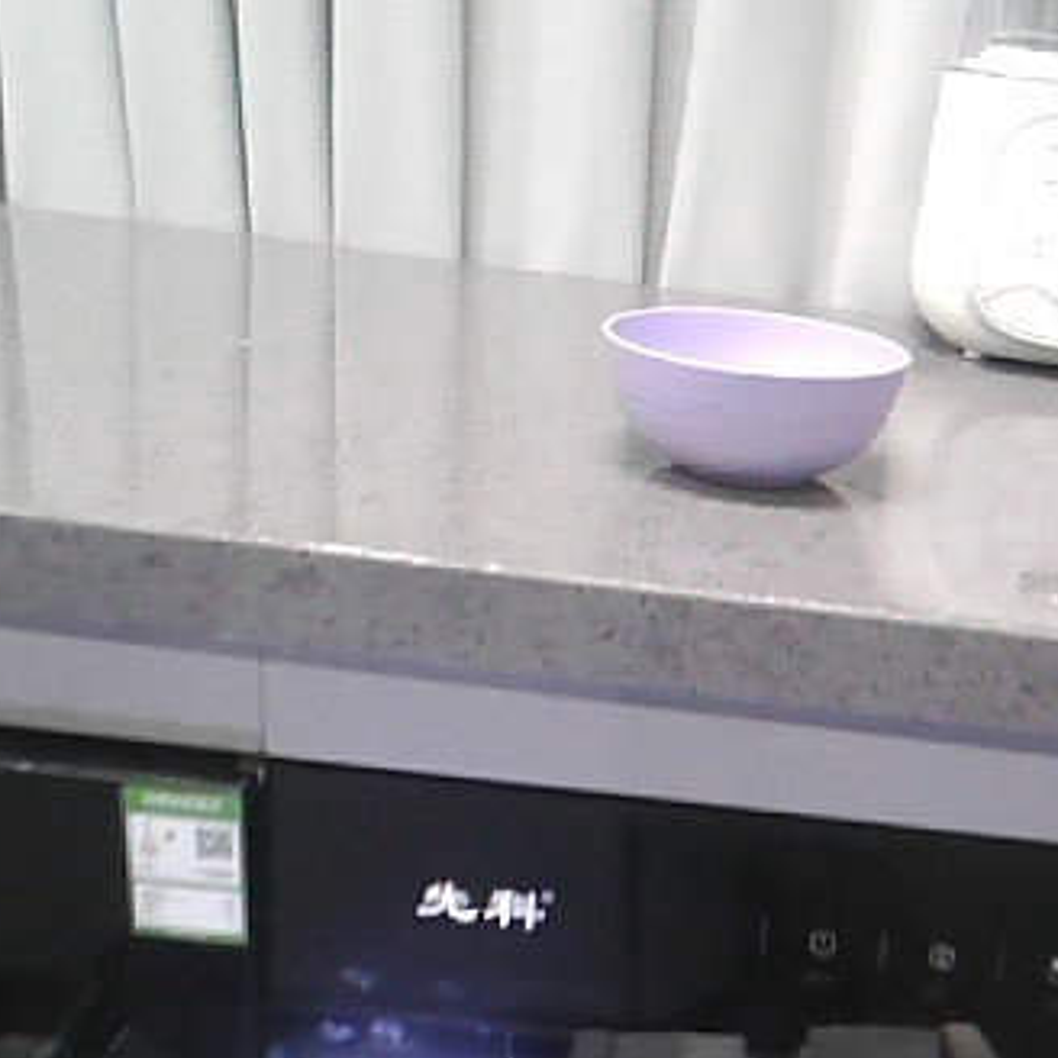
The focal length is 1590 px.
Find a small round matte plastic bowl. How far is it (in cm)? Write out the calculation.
Location: (762, 401)
Edge pixels: (618, 385), (888, 410)
Span in pixels = √((888 − 618)² + (410 − 385)²) = 271 px
Physical span ≈ 11.4 cm
Distance = focal length × physical span ÷ span in pixels = 1590 × 11.4 ÷ 271 = 66.9 cm
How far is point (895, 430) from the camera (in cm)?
82.0
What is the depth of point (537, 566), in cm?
57.3
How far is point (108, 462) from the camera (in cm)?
63.1
